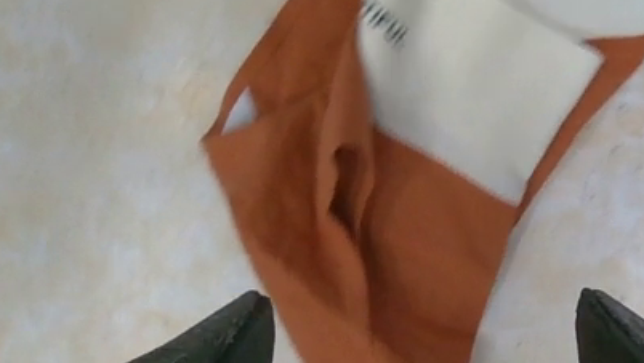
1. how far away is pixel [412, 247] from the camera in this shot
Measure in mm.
315 millimetres
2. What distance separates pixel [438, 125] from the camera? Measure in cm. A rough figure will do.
31 centimetres
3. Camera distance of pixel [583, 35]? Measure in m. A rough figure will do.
0.29 metres
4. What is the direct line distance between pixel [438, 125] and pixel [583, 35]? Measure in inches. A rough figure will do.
3 inches
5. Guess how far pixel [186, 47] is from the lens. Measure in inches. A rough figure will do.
14 inches
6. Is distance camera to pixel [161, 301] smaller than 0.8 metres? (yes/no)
yes
